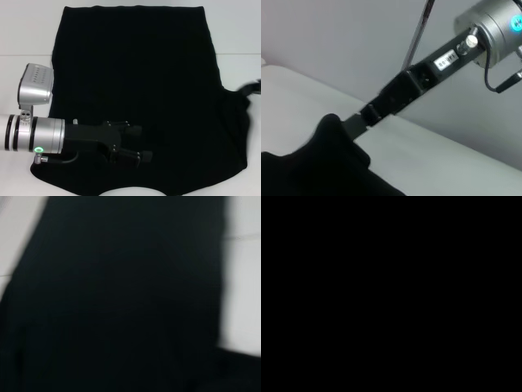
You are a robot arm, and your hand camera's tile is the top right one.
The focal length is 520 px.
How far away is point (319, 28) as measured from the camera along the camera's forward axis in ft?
2.698

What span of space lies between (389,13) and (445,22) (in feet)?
0.279

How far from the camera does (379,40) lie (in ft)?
2.649

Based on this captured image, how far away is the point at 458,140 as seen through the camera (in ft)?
2.684

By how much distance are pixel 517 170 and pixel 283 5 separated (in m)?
0.436

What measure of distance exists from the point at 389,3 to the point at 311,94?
0.179m

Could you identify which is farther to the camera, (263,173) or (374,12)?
(374,12)

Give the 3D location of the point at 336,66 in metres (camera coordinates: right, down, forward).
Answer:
(-0.086, -0.049, 0.831)

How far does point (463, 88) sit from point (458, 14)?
11.2 cm

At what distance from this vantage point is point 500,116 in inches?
31.45

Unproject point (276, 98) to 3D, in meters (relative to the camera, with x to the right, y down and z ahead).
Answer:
(-0.149, 0.001, 0.696)

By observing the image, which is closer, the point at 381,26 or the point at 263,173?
the point at 263,173

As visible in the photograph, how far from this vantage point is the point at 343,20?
0.812 metres

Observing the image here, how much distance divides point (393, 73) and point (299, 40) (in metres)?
0.156

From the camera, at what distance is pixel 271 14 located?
2.741 ft

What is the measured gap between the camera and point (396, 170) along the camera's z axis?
0.618m

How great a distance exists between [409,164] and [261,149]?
0.623ft

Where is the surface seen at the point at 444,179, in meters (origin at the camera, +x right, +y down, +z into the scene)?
(0.066, 0.101, 0.644)

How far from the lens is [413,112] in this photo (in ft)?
2.722

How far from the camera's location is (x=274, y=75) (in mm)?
779
